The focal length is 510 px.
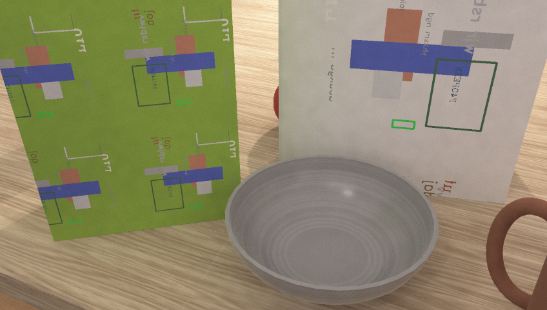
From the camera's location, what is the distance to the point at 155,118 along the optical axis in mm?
368

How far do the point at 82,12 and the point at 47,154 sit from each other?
0.11 meters

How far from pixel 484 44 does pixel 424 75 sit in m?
0.05

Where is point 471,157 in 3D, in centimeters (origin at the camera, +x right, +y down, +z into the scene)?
(16.5, 0.2, 42.6)

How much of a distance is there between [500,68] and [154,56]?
253mm

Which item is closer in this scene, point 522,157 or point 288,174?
point 288,174

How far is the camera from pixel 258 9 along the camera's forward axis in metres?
0.94

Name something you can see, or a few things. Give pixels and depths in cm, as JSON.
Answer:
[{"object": "bowl", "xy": [331, 228], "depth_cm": 41.2}]

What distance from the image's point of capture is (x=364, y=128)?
43.2 centimetres

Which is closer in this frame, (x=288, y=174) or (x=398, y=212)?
(x=398, y=212)

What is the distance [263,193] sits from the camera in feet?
1.36

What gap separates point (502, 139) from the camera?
41.2 centimetres

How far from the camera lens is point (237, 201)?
0.39 m

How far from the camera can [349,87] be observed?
415 millimetres

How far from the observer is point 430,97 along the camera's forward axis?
1.331 feet

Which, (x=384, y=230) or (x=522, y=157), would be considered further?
(x=522, y=157)

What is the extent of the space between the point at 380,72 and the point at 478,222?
149 millimetres

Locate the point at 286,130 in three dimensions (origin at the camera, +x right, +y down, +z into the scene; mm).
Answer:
(12, -21, 448)
